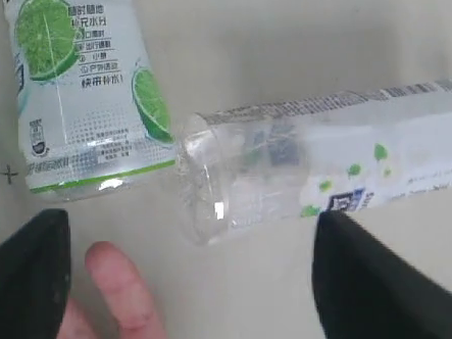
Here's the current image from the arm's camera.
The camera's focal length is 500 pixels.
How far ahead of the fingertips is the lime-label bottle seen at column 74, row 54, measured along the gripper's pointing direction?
around 10.6 cm
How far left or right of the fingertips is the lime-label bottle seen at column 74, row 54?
left 4.9 cm
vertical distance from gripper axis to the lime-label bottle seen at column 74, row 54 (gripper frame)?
up 2.0 cm
